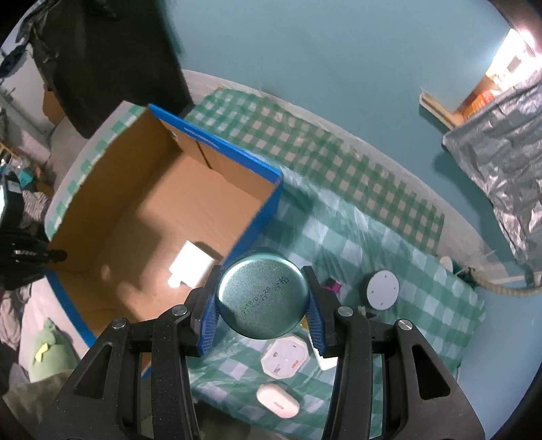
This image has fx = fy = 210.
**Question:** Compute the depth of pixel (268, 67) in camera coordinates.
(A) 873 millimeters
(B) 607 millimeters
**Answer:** B

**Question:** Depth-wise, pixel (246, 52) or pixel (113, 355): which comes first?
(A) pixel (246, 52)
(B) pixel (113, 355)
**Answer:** B

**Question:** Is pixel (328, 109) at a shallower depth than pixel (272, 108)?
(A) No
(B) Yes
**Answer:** B

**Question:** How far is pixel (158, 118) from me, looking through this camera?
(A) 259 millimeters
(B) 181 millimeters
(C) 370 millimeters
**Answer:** A

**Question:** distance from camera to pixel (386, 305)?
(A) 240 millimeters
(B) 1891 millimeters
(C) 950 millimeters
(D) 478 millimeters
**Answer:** A

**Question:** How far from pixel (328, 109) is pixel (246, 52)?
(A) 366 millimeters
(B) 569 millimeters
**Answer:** A

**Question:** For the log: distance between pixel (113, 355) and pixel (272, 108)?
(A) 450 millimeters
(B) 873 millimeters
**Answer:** B

